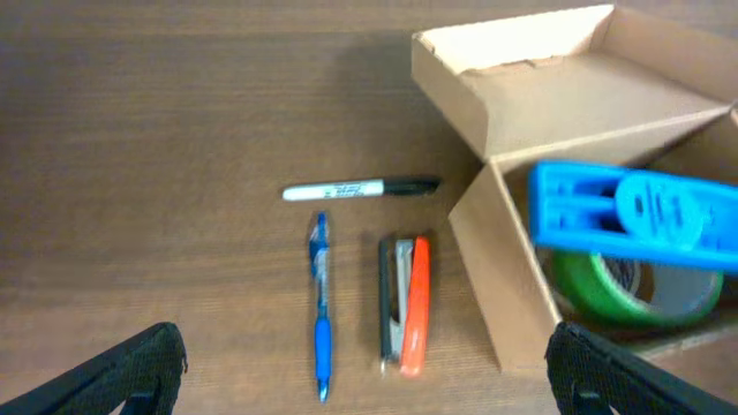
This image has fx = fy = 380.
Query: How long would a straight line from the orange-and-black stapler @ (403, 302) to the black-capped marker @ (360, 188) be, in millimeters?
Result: 104
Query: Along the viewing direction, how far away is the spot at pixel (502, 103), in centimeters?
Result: 30
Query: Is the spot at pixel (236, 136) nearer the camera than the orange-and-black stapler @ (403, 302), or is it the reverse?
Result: orange-and-black stapler @ (403, 302)
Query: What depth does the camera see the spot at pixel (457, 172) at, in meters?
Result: 0.35
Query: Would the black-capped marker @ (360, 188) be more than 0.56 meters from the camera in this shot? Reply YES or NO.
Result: NO
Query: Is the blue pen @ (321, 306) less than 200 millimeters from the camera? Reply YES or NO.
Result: NO
